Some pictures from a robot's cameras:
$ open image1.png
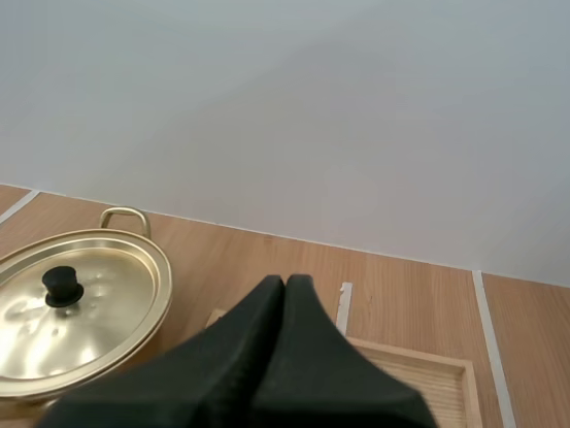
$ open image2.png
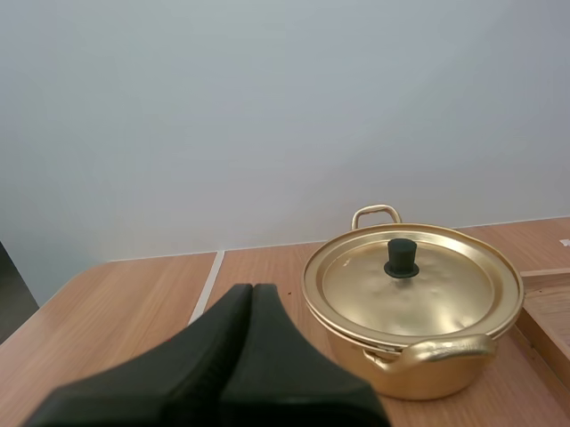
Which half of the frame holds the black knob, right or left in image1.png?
left
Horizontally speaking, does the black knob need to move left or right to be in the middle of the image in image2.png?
left
